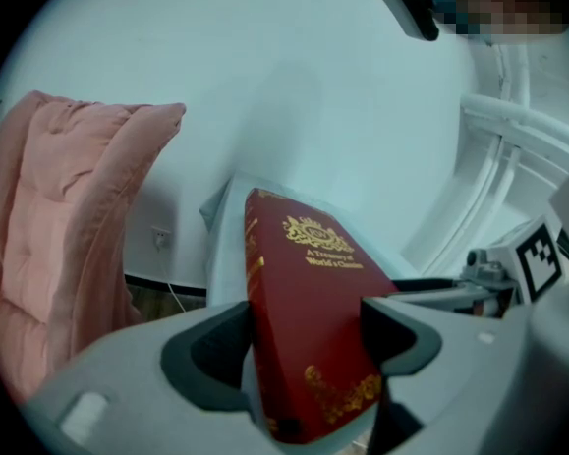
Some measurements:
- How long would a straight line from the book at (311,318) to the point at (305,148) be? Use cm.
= 54.6
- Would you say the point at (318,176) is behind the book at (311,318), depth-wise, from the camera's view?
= Yep.
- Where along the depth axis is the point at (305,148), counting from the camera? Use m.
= 0.501
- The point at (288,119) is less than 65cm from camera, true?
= Yep.
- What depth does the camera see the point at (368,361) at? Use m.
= 0.068
